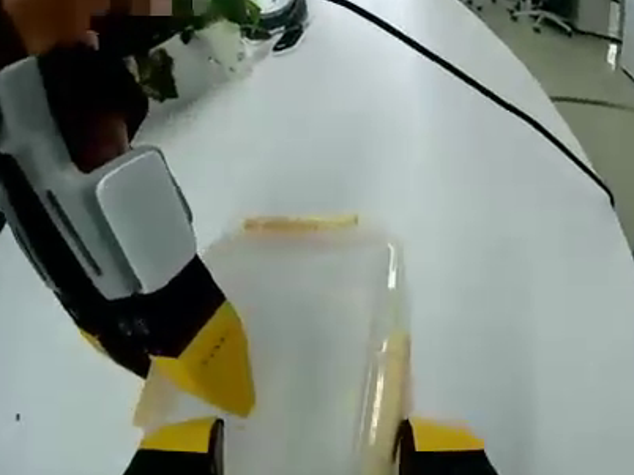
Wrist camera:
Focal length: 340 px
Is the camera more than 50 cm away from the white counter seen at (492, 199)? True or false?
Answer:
False
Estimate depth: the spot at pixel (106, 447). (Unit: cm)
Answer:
20.0 cm or so.
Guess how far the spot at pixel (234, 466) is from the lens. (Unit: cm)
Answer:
It's 17.3 cm away.
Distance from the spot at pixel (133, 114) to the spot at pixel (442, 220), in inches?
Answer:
8.7 in or so.
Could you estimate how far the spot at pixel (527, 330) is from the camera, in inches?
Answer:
It's roughly 6.7 in from the lens.
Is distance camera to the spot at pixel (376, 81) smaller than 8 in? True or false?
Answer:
False
